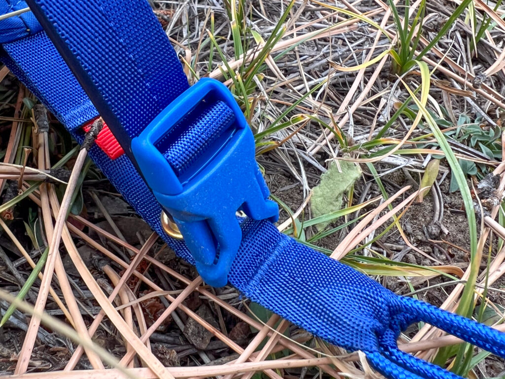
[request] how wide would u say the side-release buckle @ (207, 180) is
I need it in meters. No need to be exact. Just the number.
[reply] 0.03
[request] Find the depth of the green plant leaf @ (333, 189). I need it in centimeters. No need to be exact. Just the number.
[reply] 21
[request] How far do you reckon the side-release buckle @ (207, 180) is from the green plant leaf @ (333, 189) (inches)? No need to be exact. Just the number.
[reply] 2
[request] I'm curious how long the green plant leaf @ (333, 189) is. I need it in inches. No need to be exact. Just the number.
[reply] 1
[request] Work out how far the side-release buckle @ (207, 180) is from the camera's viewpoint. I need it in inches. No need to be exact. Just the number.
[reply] 7
